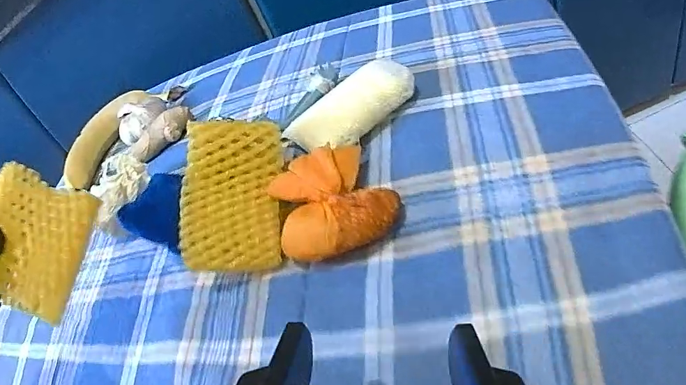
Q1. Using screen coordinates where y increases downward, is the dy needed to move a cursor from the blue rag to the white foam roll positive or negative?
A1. negative

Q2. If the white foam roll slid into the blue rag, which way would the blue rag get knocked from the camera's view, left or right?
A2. left

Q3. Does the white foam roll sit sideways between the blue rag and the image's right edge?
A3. yes

